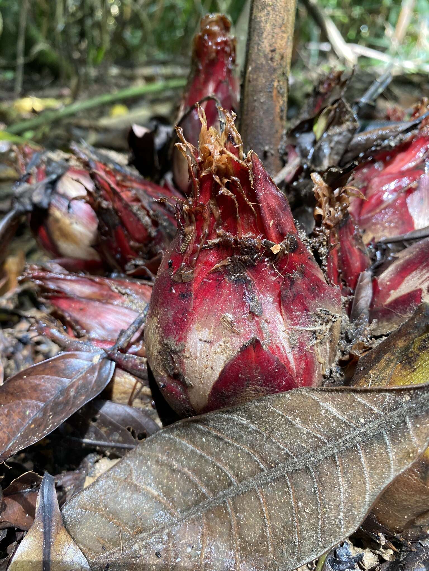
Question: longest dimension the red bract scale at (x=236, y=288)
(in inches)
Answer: 3.7 inches, roughly.

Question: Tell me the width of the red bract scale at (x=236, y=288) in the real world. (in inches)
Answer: Around 2.4 inches, I'd say.

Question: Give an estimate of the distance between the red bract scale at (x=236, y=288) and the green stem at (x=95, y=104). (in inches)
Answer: Roughly 16.8 inches in a straight line.

